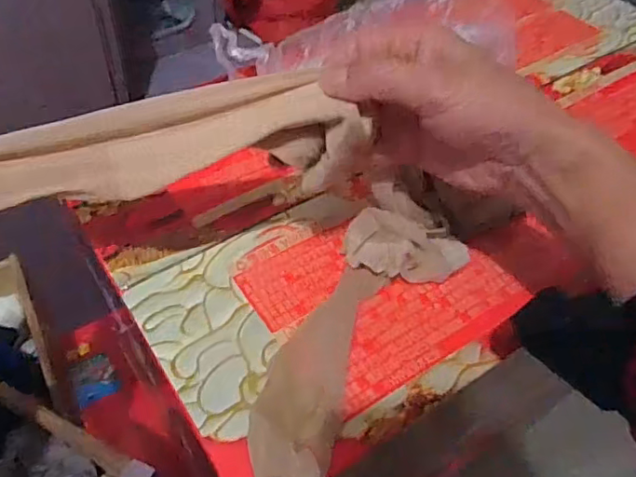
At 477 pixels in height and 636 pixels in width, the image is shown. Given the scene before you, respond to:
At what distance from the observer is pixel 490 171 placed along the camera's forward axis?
0.311 metres

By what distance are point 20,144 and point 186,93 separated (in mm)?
102

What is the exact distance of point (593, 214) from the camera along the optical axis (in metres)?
0.287

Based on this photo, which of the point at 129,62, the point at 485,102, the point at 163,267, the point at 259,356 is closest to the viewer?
the point at 485,102

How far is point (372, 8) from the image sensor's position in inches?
19.43

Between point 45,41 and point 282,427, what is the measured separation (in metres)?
0.775

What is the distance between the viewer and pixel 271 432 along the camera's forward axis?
305 millimetres

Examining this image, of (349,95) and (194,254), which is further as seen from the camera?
(194,254)

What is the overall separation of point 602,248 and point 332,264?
0.167 meters

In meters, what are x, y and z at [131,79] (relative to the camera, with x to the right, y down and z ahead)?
(-0.390, -0.328, 1.160)

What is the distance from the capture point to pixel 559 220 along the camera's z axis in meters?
0.300

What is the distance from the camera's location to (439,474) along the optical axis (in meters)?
1.213

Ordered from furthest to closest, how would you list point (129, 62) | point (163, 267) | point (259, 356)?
point (129, 62), point (163, 267), point (259, 356)

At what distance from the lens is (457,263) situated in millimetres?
401

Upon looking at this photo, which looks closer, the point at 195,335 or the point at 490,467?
the point at 195,335

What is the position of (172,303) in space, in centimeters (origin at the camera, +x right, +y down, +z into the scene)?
(-9.7, 4.3, 36.5)

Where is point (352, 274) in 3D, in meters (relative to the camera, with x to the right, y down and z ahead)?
(0.022, 0.025, 0.383)

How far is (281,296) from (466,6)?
331 mm

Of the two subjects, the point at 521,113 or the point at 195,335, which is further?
the point at 195,335

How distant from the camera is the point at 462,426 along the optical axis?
48.19 inches

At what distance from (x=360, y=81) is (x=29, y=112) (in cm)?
77.8

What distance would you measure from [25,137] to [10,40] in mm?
612

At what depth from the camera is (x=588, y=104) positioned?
21.22 inches
